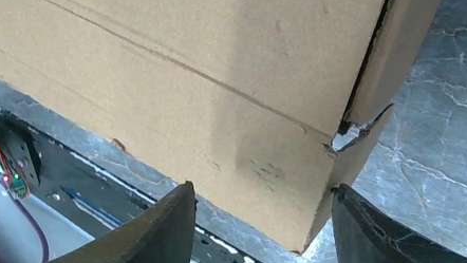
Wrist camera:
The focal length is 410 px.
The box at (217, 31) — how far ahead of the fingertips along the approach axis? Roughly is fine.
about 3 centimetres
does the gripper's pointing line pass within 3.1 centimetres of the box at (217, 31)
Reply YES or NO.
NO
